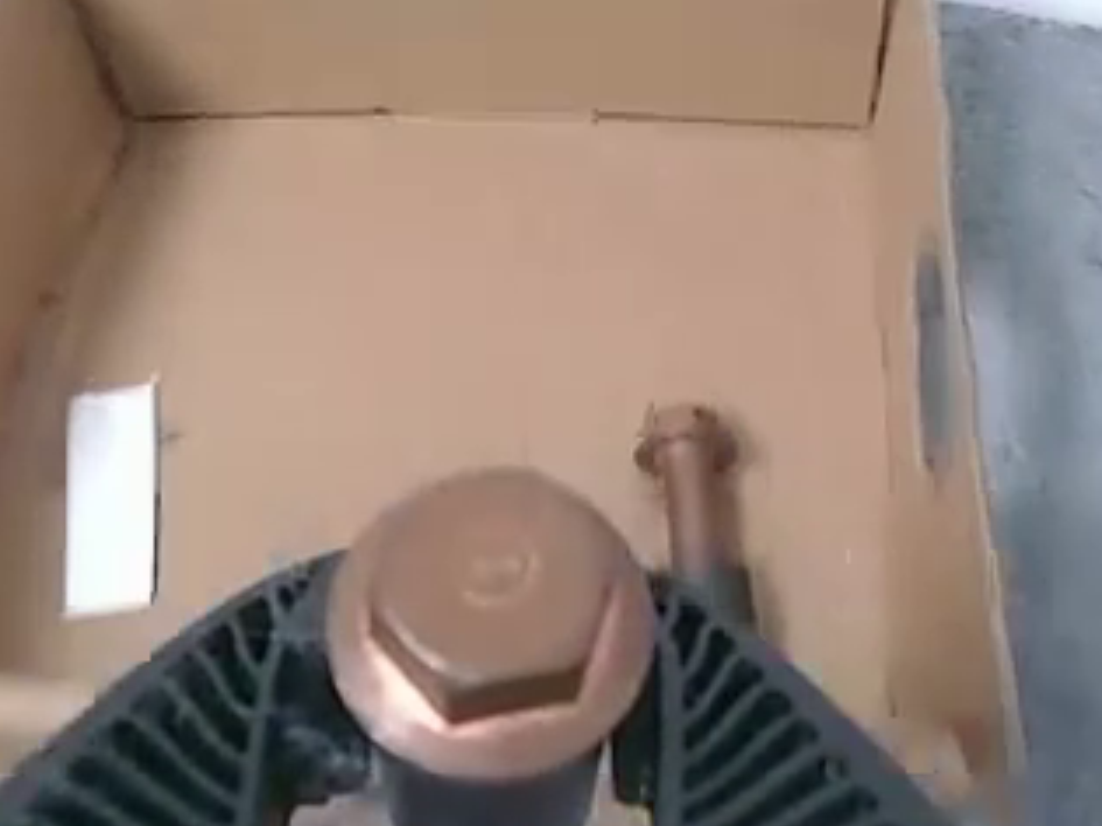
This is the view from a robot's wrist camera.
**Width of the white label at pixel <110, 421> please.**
1.8 centimeters

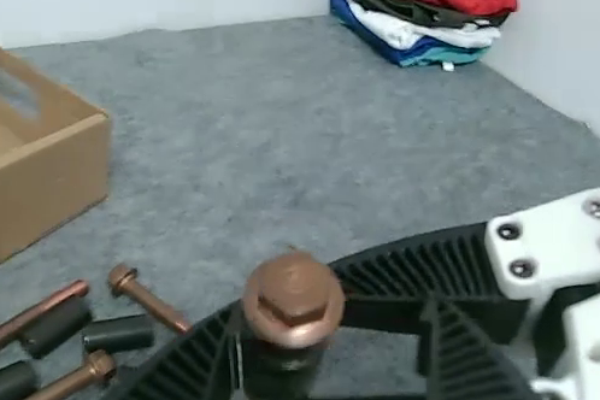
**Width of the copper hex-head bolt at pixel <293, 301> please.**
2.2 centimeters

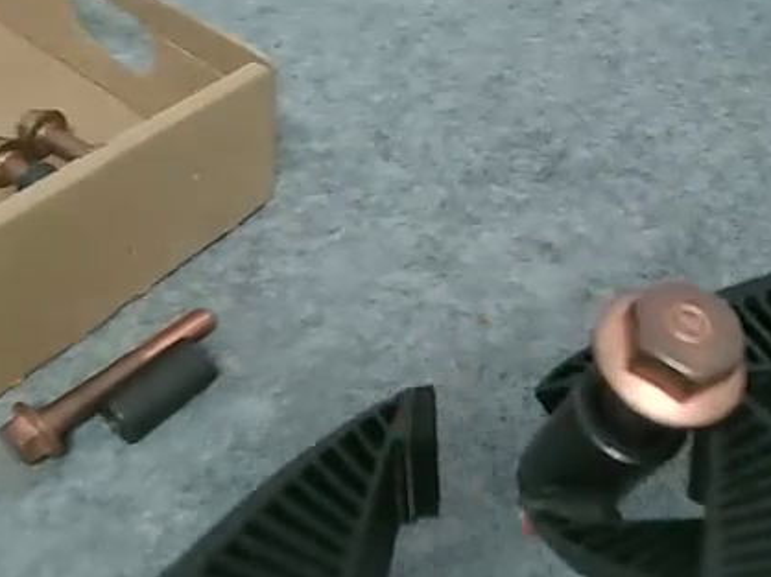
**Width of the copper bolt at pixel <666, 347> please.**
1.9 centimeters

